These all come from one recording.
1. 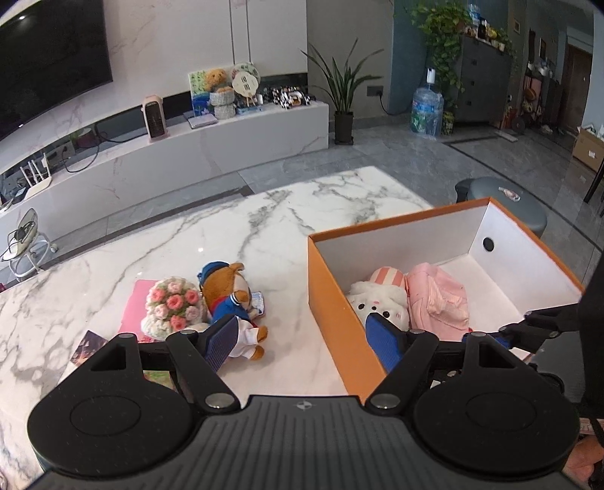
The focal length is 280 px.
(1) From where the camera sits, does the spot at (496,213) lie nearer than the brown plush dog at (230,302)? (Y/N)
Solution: N.
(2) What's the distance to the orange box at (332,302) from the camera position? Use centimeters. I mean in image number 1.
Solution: ~25.8 cm.
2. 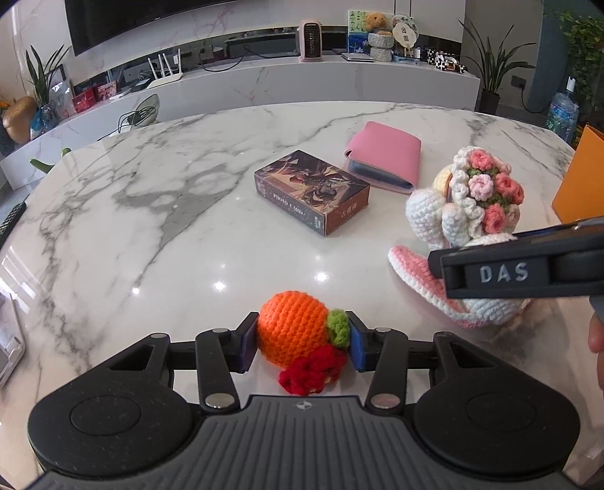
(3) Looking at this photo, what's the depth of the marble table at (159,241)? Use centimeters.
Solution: ~22.7 cm.
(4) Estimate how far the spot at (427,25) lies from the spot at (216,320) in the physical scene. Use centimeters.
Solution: ~190.9 cm.
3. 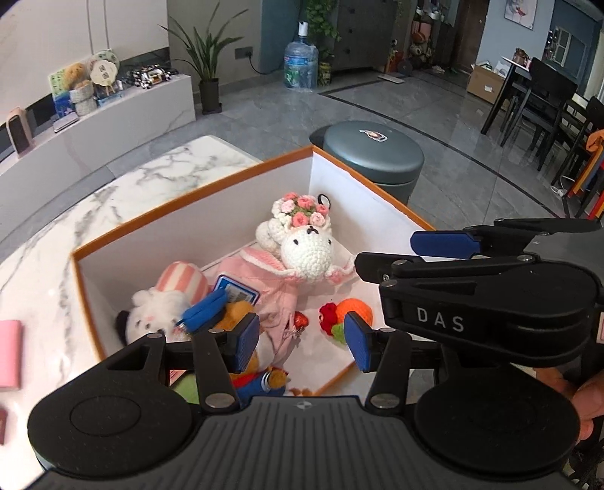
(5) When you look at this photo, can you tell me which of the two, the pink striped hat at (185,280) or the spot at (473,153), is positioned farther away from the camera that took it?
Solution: The spot at (473,153).
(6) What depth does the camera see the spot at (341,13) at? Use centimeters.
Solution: ~169.7 cm.
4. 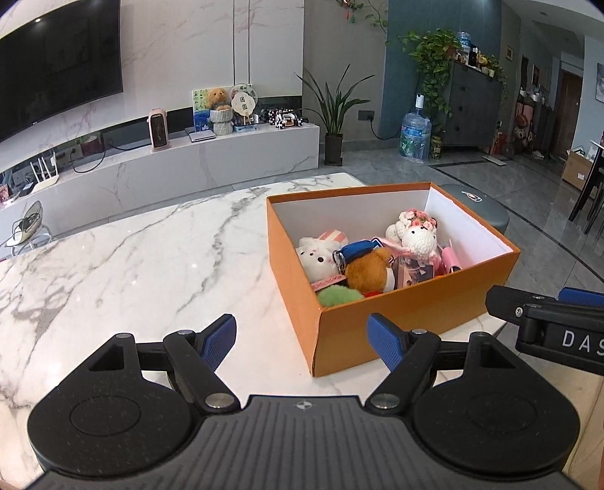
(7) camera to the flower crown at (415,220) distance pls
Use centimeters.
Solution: ~42.0 cm.
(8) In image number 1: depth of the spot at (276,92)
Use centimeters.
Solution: ~155.7 cm.
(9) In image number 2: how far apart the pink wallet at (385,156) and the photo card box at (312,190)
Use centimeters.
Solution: ~9.6 cm.
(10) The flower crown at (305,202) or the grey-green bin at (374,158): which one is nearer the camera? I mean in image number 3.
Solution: The flower crown.
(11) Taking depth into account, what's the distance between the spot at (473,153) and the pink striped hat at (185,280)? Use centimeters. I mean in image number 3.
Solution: ~193.1 cm.
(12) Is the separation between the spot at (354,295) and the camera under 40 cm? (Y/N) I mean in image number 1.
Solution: Y.
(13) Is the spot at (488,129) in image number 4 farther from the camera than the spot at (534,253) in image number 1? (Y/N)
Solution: Y.
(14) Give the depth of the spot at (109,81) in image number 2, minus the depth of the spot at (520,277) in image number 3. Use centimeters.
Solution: 115.6 cm.
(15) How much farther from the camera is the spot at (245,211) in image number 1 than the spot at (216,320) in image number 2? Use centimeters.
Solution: 35.8 cm.
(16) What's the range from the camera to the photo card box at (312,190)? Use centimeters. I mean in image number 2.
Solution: ~22.2 cm.
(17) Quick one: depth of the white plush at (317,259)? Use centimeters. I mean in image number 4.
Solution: ~35.6 cm.
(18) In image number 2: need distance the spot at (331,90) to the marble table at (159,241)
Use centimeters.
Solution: ~136.7 cm.
